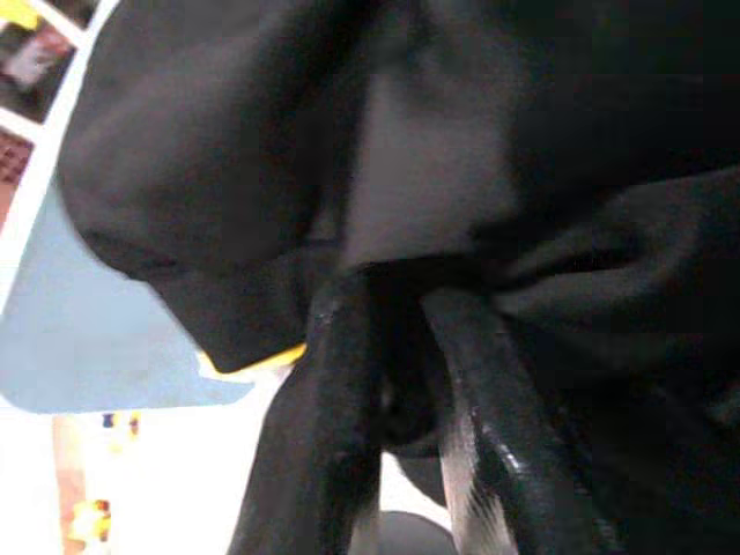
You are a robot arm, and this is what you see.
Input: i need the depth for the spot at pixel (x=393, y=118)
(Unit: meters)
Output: 0.090
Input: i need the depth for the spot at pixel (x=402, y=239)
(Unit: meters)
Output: 0.093
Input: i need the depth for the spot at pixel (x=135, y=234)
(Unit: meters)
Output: 0.126
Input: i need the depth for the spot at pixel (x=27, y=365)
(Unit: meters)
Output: 0.242
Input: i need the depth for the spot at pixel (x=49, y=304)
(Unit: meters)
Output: 0.246
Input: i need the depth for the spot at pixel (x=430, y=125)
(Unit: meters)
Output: 0.086
